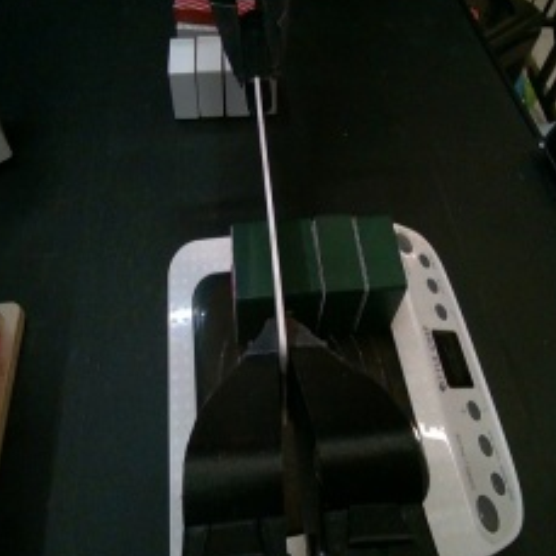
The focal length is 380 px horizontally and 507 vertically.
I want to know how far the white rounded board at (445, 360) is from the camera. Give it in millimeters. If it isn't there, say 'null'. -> 224 millimeters
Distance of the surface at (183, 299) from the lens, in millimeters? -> 226 millimeters
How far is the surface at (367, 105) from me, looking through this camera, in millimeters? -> 353 millimeters
